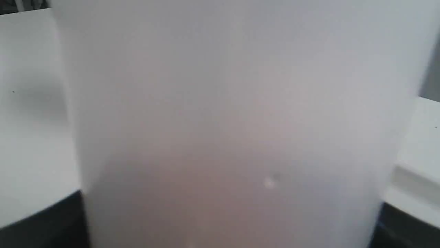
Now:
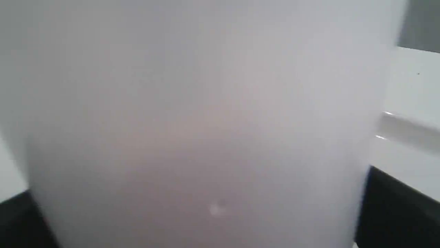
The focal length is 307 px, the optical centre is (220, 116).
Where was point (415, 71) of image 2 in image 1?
[429, 126]
